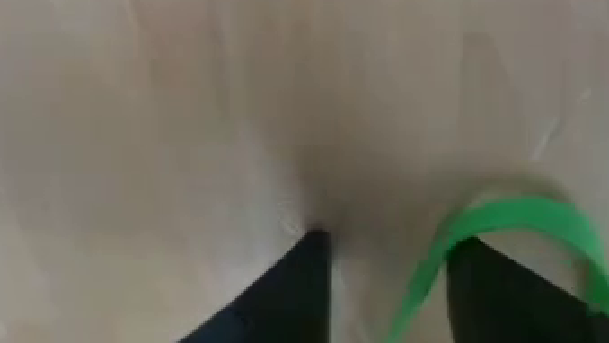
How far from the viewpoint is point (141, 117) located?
8.2 cm

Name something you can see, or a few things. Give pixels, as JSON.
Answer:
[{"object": "green rubber band", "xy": [518, 218]}]

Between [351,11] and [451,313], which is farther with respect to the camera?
[451,313]

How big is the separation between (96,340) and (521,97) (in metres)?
0.085

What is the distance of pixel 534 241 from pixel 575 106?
0.025m

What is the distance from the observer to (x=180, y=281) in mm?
100

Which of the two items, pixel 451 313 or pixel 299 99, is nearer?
pixel 299 99

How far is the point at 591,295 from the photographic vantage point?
0.102m

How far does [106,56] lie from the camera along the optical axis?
7.7cm

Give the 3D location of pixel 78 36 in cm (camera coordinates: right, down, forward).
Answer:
(-2.9, -1.8, 7.6)

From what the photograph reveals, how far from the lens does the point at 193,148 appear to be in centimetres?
8.5

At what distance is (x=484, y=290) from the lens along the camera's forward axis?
0.085 meters

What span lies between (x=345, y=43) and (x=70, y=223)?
0.053 m

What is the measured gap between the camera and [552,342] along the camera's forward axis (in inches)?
2.57

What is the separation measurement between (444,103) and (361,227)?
0.025 metres

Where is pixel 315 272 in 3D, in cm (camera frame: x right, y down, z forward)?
(0.2, 1.5, 8.8)

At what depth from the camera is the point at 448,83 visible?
0.077 metres
